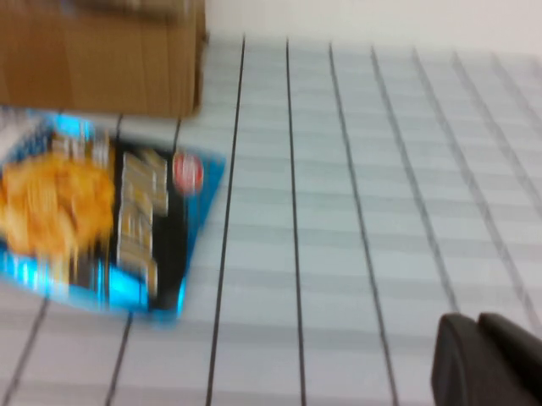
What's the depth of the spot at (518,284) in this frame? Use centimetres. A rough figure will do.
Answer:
37 cm.
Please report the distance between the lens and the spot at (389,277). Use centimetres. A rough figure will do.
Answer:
36 cm.
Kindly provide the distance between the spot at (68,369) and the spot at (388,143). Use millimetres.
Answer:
340 mm.
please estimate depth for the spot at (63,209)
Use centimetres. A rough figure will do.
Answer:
35 cm.
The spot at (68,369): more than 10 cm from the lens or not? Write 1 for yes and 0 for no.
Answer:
1
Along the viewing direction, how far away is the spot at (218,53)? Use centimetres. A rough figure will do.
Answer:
58 cm.
